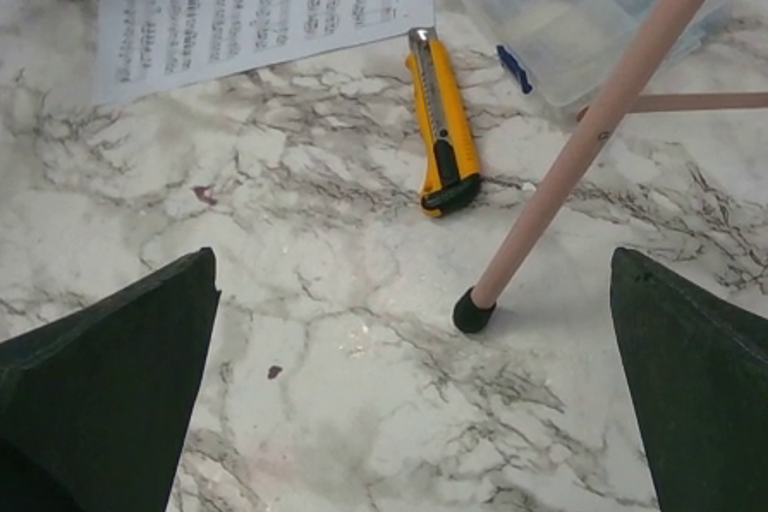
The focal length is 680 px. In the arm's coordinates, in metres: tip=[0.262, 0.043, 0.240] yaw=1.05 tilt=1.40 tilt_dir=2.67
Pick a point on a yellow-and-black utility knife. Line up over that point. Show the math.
Yellow-and-black utility knife: pixel (452, 182)
Going straight down, the gripper lands at: (549, 435)
Offset right in the image ≈ -0.042 m
Offset up in the image ≈ 0.142 m
Image right, in the arm's axes = (cos(yaw), sin(yaw)) = (cos(1.05), sin(1.05)) = (0.498, 0.867)
Image up, in the arm's axes = (-sin(yaw), cos(yaw)) = (-0.867, 0.498)
Move = offset right × image right + offset up × image up = -0.042 × (0.498, 0.867) + 0.142 × (-0.867, 0.498) = (-0.144, 0.034) m
Goal = tip + move = (0.262, 0.043) + (-0.144, 0.034) = (0.118, 0.077) m
Distance to move = √((-0.144)² + 0.034²) = 0.148 m
Lined up before the move (within 0.02 m)? 0.148 ≥ 0.02, so no
